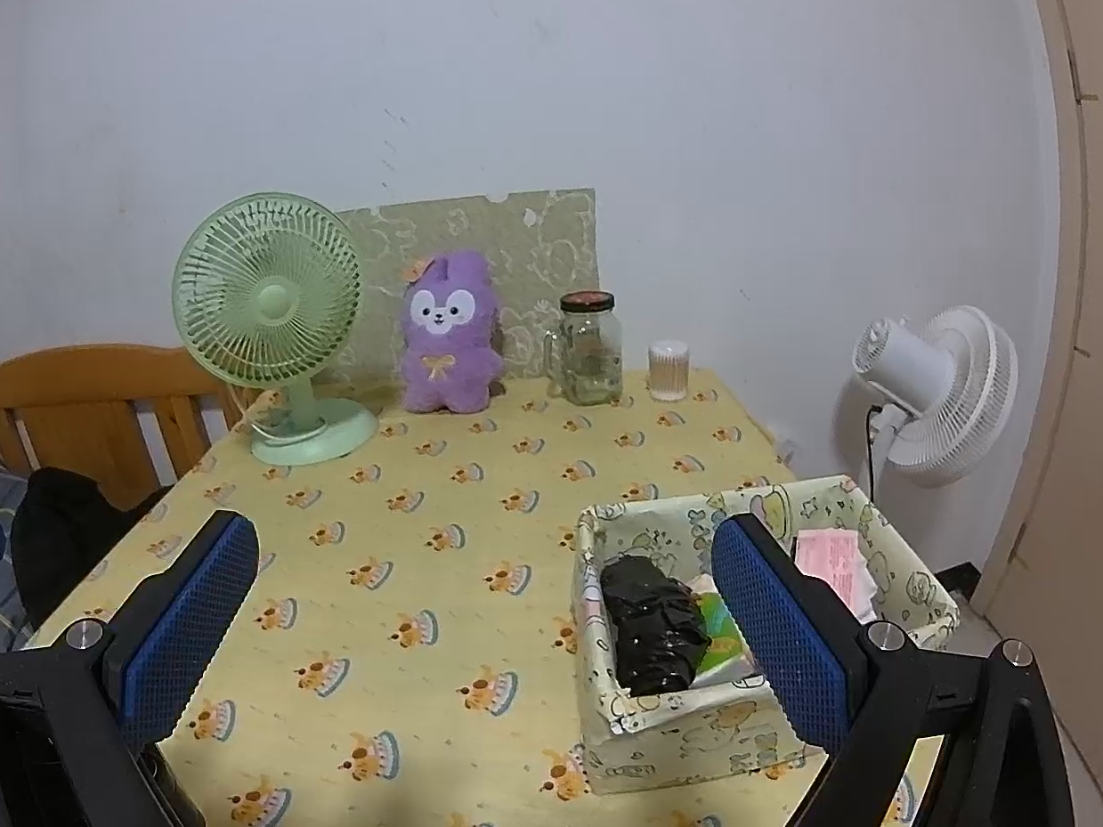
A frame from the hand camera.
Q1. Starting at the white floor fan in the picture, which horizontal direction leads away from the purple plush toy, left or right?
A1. right

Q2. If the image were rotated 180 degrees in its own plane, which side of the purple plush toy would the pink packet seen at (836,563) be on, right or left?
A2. left

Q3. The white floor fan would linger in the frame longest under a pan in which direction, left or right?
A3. right

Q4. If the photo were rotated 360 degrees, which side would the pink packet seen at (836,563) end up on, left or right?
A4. right

